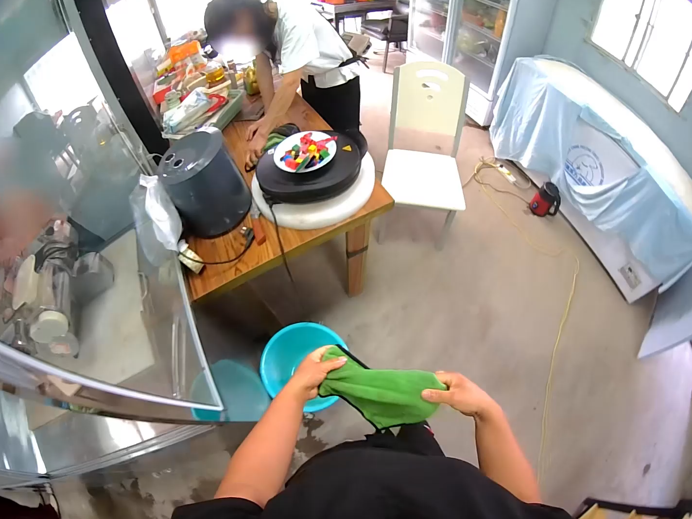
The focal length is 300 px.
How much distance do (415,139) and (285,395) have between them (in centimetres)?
190.7

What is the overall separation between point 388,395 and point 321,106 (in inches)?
46.56

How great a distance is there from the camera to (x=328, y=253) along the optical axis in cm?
145.1

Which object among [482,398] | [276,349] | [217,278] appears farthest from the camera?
[276,349]

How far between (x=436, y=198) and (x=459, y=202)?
0.362 ft

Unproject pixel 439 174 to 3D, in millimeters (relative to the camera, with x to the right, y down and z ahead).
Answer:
(463, -431, 1399)

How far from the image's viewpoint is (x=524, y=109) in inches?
60.47

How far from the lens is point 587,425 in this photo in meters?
0.955

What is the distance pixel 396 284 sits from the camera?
5.132 feet

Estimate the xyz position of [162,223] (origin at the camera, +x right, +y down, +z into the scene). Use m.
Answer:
(-0.493, -0.100, 0.689)

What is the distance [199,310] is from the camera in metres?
0.812

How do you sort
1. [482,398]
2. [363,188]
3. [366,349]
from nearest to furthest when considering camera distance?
[482,398]
[363,188]
[366,349]

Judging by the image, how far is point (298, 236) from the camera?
87.6 cm

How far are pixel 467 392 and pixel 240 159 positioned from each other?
43.33 inches

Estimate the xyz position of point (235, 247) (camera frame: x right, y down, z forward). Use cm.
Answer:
(-34.0, -3.8, 87.7)

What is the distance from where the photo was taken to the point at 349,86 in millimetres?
1164

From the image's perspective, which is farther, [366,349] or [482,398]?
[366,349]

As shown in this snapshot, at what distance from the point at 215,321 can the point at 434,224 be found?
1.246 m

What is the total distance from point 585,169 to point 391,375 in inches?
70.02

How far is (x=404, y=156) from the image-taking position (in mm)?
1484

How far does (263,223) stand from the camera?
911 millimetres

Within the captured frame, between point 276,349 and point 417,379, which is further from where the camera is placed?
point 276,349

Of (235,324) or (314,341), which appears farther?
(314,341)
